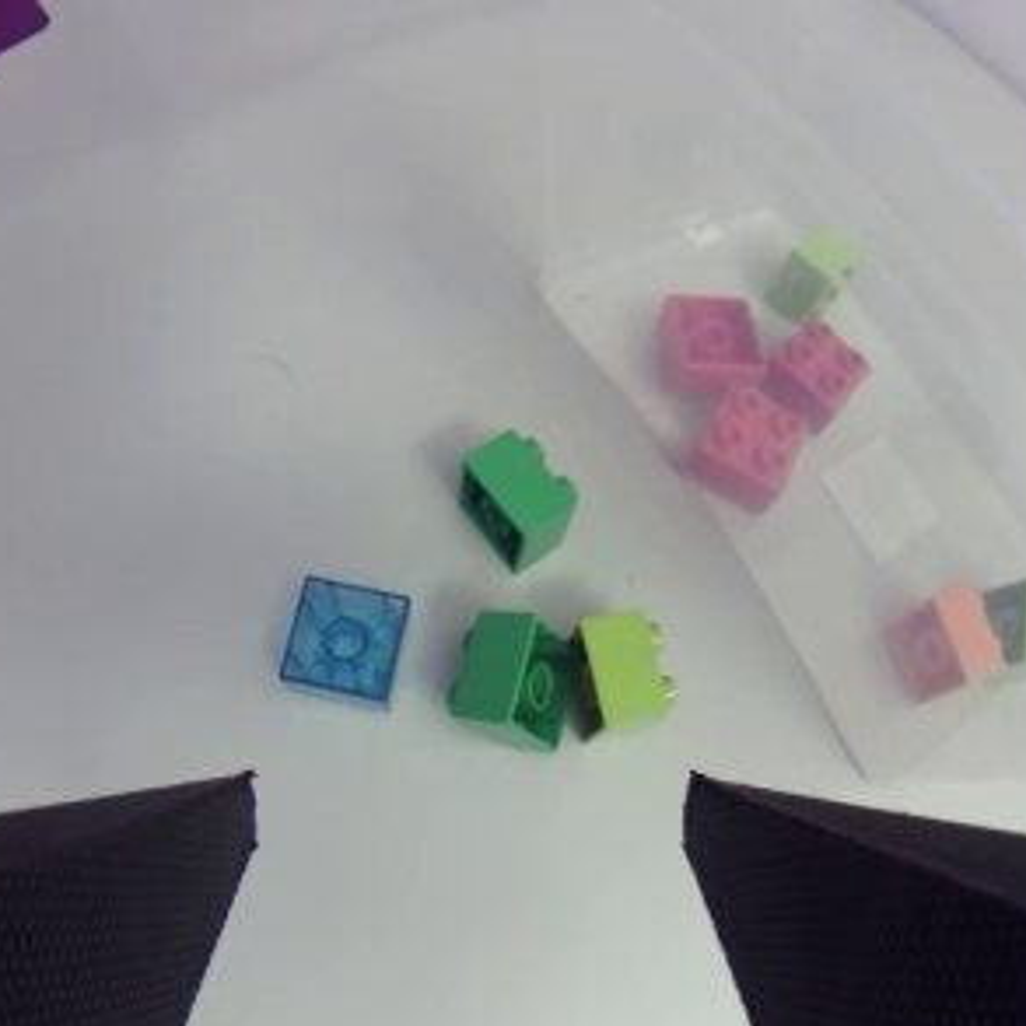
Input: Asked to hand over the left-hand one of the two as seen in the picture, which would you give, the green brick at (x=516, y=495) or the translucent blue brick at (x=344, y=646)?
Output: the translucent blue brick
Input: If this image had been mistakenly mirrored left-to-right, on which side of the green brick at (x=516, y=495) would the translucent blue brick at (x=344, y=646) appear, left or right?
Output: right
